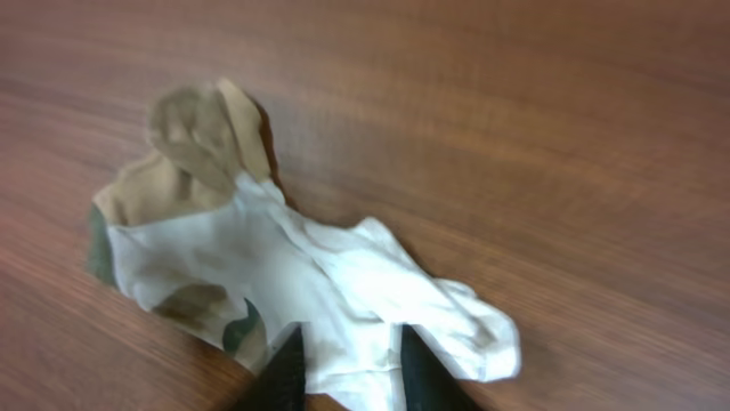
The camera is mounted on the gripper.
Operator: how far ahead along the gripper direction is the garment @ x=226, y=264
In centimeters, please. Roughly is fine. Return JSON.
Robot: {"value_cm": 14}
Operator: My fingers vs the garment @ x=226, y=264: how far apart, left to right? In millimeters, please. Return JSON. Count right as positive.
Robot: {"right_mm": -92}
